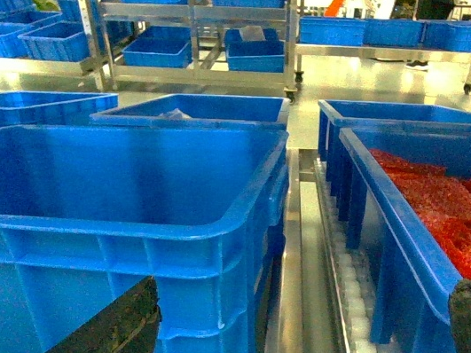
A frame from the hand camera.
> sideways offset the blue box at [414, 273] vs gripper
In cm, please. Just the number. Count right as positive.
7.4
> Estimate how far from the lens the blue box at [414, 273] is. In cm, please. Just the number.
21.7
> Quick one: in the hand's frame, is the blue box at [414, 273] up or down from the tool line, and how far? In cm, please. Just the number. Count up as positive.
-7.2
